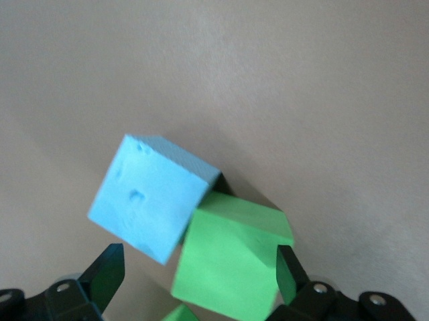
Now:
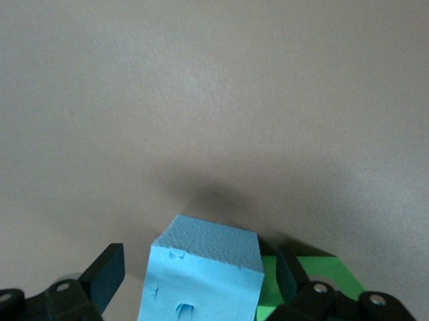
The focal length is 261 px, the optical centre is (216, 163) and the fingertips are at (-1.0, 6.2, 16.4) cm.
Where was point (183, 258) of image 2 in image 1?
[148, 153]
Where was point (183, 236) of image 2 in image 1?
[155, 144]
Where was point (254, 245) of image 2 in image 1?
[212, 173]
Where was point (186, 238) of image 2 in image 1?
[157, 145]
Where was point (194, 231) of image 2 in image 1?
[166, 146]
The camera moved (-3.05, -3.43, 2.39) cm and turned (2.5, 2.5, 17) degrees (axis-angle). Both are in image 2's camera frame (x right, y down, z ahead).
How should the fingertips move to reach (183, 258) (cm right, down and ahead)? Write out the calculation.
Same point in image 1: (148, 153)
Lens distortion: small
Corrected for the turn = (148, 153) rotated by (-2.5, -2.5, -17) degrees = (138, 186)
Parallax in y = 186 - 258 = -72 px
Pixels from centre = 186 - 163 = 23 px
Depth = (focal length · move down - pixels from centre · move ahead) / parallax = (261 · (-3.43) - 23 · 2.39) / (-72) = (-895.23 - 54.97) / (-72) = -950.2 / (-72) = 13.2 cm
Right of the camera = (x - centre x) · depth / focal length = (183 - 216) · 13.2 / 261 = -1.7 cm
Down from the camera = (y - centre y) · depth / focal length = (258 - 163) · 13.2 / 261 = 4.8 cm
From the fingertips = (right, down, depth) - fingertips = (-1.7, 4.8, 13.2) - (-1.0, 6.2, 16.4) = (-0.7, -1.4, -3.2) cm
Between the fingers? maybe
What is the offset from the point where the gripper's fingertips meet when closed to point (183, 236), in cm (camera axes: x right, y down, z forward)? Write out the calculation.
Same point in image 1: (155, 144)
Lens distortion: small
Corrected for the turn = (155, 144) rotated by (-2.5, -2.5, -17) degrees = (142, 176)
Parallax in y = 176 - 236 = -60 px
Pixels from centre = 176 - 163 = 13 px
Depth = (focal length · move down - pixels from centre · move ahead) / parallax = (261 · (-3.43) - 13 · 2.39) / (-60) = (-895.23 - 31.07) / (-60) = -926.3 / (-60) = 15.4 cm
Right of the camera = (x - centre x) · depth / focal length = (183 - 216) · 15.4 / 261 = -1.9 cm
Down from the camera = (y - centre y) · depth / focal length = (236 - 163) · 15.4 / 261 = 4.3 cm
From the fingertips = (right, down, depth) - fingertips = (-1.9, 4.3, 15.4) - (-1.0, 6.2, 16.4) = (-0.9, -1.9, -1.0) cm
Between the fingers? no
